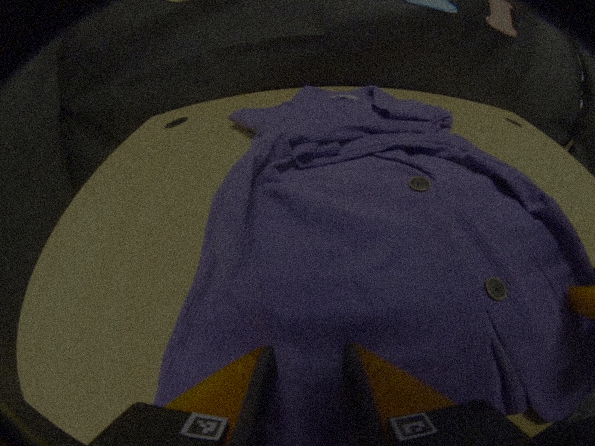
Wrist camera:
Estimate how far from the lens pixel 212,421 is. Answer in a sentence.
Relative to the camera, pixel 212,421 sits at a depth of 5.7 centimetres.

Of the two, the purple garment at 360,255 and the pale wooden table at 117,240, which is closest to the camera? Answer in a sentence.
Out of the purple garment at 360,255 and the pale wooden table at 117,240, closest to the camera is the purple garment.

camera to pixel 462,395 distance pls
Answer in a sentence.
The photo places pixel 462,395 at a depth of 9.3 centimetres.

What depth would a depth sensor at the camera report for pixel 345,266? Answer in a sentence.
Pixel 345,266 has a depth from the camera of 17.6 centimetres.

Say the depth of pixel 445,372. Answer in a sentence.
From where the picture was taken, pixel 445,372 is about 10.9 centimetres away.

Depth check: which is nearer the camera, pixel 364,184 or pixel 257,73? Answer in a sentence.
Between pixel 364,184 and pixel 257,73, the lens is nearest to pixel 364,184.

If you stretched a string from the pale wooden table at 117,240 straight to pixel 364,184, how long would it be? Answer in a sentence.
distance from the pale wooden table at 117,240 to pixel 364,184 is roughly 28.5 centimetres

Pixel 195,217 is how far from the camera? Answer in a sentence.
The estimated depth of pixel 195,217 from the camera is 24.3 centimetres.

